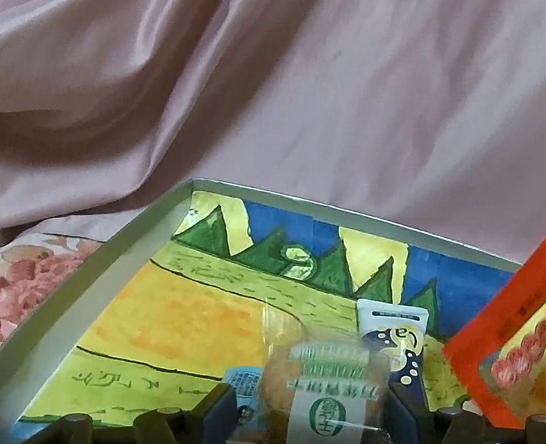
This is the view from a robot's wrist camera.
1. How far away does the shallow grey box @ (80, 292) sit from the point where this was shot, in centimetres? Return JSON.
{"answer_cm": 20.5}
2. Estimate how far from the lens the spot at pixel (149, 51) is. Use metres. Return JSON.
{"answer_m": 0.301}
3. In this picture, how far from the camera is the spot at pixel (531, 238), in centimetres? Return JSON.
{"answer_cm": 40.6}
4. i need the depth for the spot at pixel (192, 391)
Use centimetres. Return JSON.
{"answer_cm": 18.5}
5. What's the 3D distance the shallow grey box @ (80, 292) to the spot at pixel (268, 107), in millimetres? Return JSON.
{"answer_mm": 284}
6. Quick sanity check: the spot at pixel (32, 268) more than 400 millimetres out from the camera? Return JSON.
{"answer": false}
